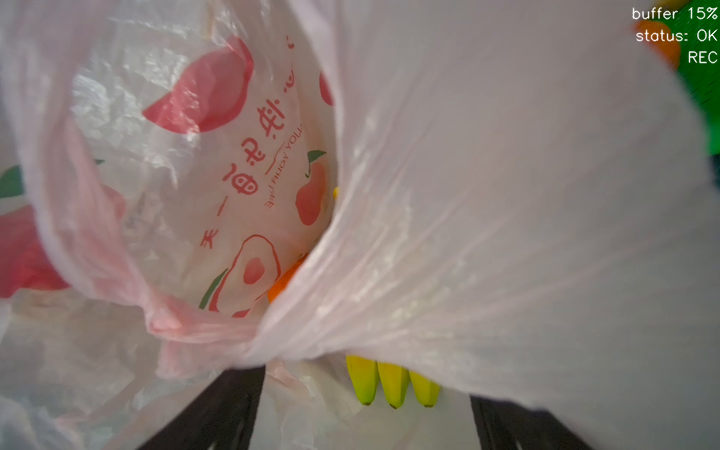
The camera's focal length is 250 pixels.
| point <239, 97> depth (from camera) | 5.2 in |
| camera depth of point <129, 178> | 4.4 in |
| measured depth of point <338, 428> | 9.8 in |
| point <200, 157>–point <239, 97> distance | 1.4 in |
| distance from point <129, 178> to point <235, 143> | 1.9 in |
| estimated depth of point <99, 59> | 4.0 in |
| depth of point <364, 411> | 9.7 in |
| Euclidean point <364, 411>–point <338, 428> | 1.2 in |
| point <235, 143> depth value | 5.5 in |
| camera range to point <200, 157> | 5.0 in |
